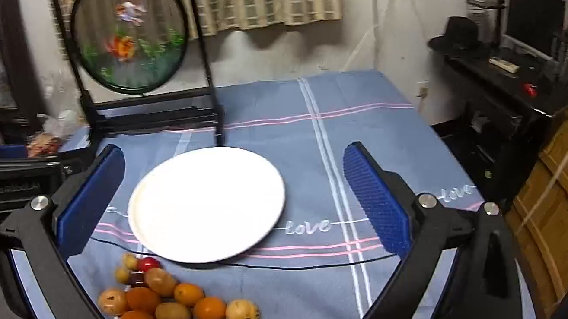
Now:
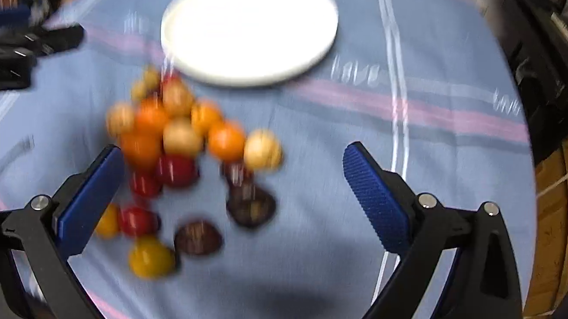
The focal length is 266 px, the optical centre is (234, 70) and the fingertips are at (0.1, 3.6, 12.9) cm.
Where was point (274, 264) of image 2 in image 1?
out of view
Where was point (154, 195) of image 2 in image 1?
out of view
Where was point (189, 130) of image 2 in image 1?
[176, 307]
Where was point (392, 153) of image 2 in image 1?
[355, 290]
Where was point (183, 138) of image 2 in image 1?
[172, 314]
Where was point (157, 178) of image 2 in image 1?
out of view
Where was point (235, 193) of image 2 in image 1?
out of view
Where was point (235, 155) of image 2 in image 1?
out of view
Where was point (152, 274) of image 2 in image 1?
out of view
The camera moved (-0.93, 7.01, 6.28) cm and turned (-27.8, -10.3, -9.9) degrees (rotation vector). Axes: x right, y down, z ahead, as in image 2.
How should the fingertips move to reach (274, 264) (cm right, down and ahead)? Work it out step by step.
Match in image 1: out of view, so can't triangulate
Depth by eye ~ 18.4 cm
Right of the camera ~ 3.5 cm
Down from the camera ~ 17.0 cm
Offset = (right, down, depth) - fingertips = (3.5, 17.0, 18.4) - (0.1, 3.6, 12.9) = (3.4, 13.4, 5.5) cm
Is that point where the fingertips would close? no
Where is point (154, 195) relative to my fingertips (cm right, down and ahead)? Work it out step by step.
Match in image 1: out of view, so can't triangulate
Depth by eye ~ 22.9 cm
Right of the camera ~ -7.8 cm
Down from the camera ~ 12.2 cm
Offset = (right, down, depth) - fingertips = (-7.8, 12.2, 22.9) - (0.1, 3.6, 12.9) = (-7.9, 8.6, 10.0) cm
Is that point where the fingertips would close? no
